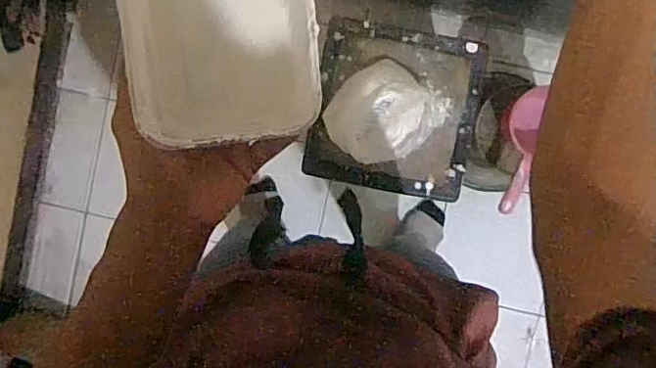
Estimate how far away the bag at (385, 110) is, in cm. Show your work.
Endpoints: (341, 84), (422, 144)
Actual span ≈ 17.7 cm
Apparent span = sqrt((422 - 341)^2 + (144 - 84)^2) = 101 px
Focal length ≈ 550 px
Distance = focal length * actual span / apparent span = 550 * 17.7 / 101 = 96.4 cm
